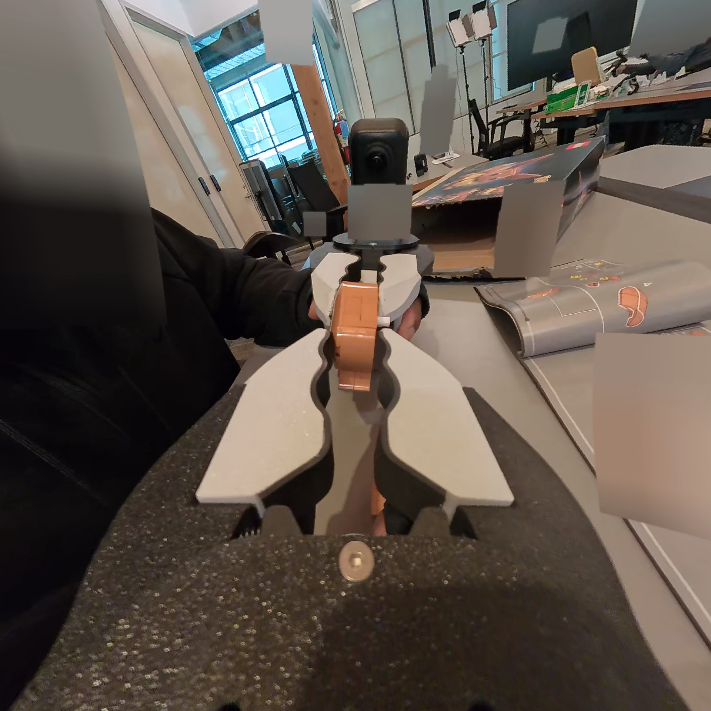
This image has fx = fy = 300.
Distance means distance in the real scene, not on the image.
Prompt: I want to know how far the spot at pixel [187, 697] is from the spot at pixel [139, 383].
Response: approx. 0.28 m

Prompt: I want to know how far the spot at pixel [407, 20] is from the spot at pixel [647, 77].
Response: approx. 4.48 m

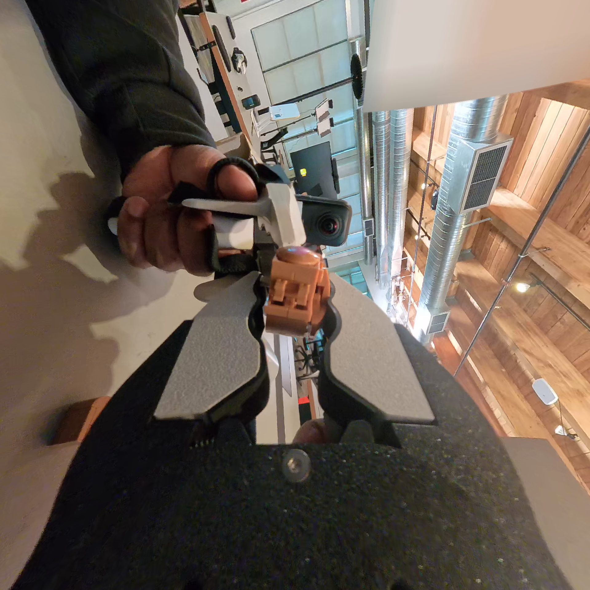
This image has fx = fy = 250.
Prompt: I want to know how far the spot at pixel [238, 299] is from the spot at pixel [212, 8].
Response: approx. 2.55 m

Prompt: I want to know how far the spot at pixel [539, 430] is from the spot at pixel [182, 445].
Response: approx. 5.09 m

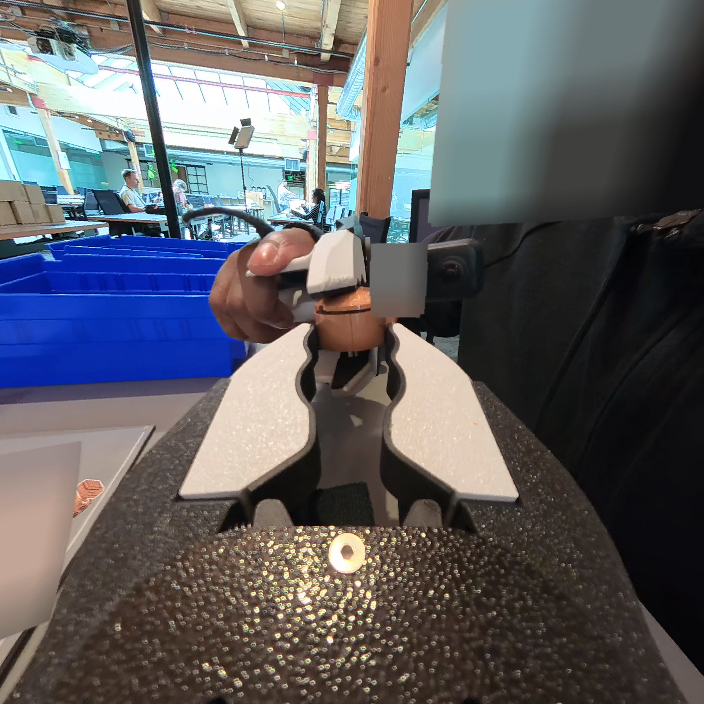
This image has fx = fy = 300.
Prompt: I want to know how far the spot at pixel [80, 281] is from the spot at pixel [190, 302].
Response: approx. 0.29 m

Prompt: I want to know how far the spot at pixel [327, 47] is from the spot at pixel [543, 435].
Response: approx. 6.07 m

